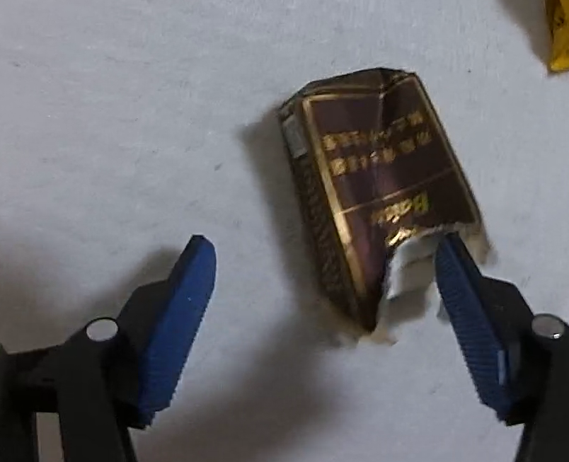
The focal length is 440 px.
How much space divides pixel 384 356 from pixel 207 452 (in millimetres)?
72

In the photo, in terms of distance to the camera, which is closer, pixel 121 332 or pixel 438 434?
pixel 121 332

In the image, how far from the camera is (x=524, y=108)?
161mm

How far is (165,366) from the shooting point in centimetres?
8.6

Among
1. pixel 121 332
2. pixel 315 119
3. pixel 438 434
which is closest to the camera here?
pixel 121 332

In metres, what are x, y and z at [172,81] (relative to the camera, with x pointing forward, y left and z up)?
(0.146, 0.041, 0.052)

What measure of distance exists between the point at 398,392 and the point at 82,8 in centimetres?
18.9

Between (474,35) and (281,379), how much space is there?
0.158m

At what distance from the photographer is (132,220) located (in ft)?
0.467

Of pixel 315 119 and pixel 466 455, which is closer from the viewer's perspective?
pixel 315 119

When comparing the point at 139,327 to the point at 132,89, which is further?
the point at 132,89

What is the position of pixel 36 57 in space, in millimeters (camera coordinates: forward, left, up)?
(140, 99, 61)

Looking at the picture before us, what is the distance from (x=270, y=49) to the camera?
0.494 ft

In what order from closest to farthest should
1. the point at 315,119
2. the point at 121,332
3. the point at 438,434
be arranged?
the point at 121,332 → the point at 315,119 → the point at 438,434

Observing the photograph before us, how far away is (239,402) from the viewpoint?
0.143m

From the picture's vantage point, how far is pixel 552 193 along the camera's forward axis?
0.161 metres

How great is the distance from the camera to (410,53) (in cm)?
15.6

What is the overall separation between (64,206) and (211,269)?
0.201ft

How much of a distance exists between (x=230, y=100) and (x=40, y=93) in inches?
2.92

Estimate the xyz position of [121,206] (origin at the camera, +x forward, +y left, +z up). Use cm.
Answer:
(14.2, 5.6, 0.6)

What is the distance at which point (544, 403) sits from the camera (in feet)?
0.195

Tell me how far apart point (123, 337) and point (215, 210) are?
7.0 centimetres

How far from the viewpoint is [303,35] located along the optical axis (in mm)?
152
